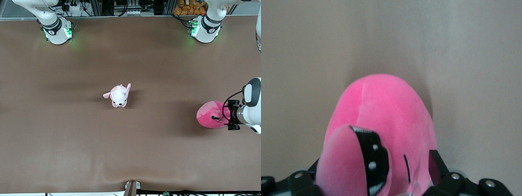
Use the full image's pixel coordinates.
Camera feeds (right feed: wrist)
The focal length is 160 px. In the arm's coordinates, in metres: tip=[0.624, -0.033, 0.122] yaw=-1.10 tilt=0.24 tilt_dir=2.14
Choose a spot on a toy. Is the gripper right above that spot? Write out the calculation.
Toy: pixel (383, 118)
Spot straight below the gripper: (382, 159)
Gap right in the image ≈ 0.003 m
Gap up in the image ≈ 0.045 m
Image right, in the arm's axes = (cos(yaw), sin(yaw)) = (cos(-1.10), sin(-1.10)) = (0.454, -0.891)
Image up, in the arm's axes = (-sin(yaw), cos(yaw)) = (0.891, 0.454)
Move = gap right × image right + gap up × image up = 0.003 × (0.454, -0.891) + 0.045 × (0.891, 0.454) = (0.041, 0.018) m
Target = tip + move = (0.624, -0.033) + (0.041, 0.018) = (0.665, -0.015) m
Length of the move = √(0.041² + 0.018²) = 0.045 m
Lined up (within 0.02 m)? 0.045 ≥ 0.02, so no
